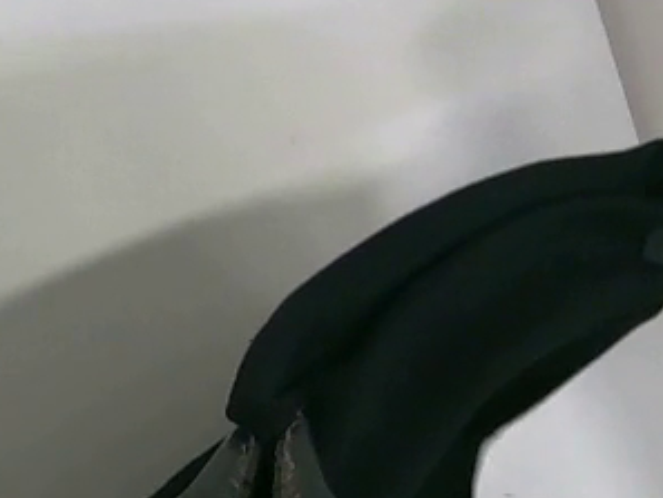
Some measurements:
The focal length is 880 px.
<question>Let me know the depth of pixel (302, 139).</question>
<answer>0.427 metres.</answer>
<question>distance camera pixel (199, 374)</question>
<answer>Estimated at 0.350 metres.</answer>
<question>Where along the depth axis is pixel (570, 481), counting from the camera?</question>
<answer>Maybe 0.570 metres.</answer>
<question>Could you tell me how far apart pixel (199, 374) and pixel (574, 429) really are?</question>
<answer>They're about 0.332 metres apart.</answer>
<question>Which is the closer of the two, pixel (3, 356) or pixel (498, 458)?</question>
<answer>That would be pixel (3, 356).</answer>
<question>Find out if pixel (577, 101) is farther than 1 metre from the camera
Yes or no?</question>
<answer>No.</answer>
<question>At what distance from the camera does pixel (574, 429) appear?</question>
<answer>Around 0.588 metres.</answer>
